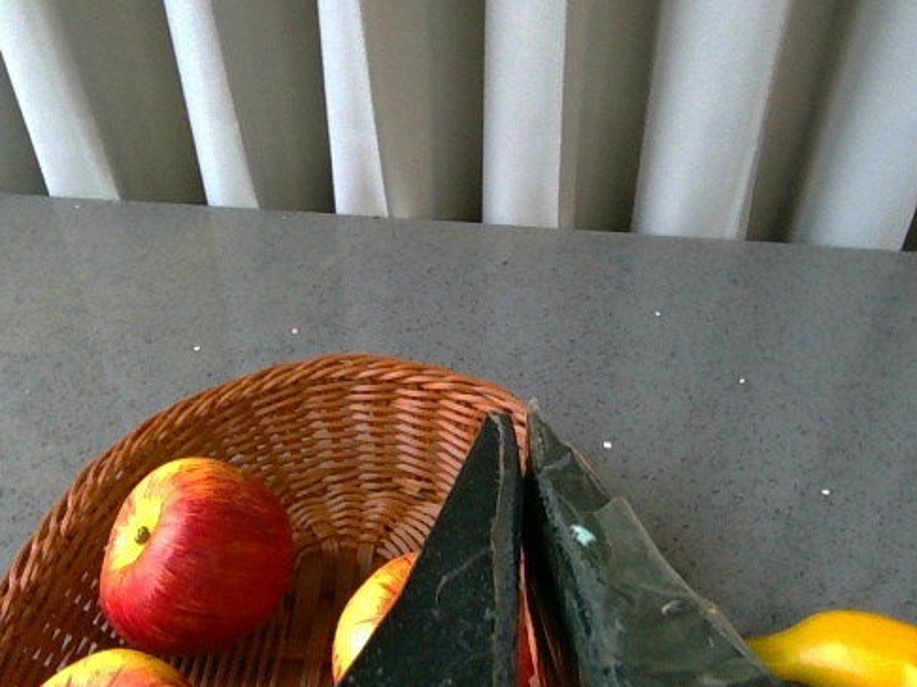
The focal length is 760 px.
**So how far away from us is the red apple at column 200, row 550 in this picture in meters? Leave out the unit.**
0.271

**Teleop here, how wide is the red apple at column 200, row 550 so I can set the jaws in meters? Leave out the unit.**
0.071

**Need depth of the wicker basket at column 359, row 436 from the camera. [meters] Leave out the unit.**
0.386

